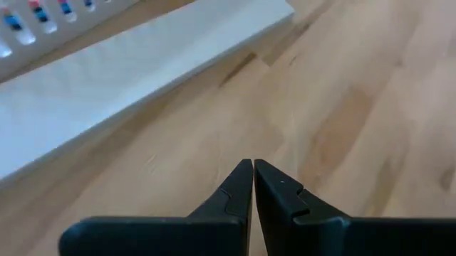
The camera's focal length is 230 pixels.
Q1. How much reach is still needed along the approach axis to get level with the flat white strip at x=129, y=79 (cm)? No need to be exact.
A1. ~6 cm

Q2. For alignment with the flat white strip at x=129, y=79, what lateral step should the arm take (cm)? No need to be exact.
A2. 8 cm to the left

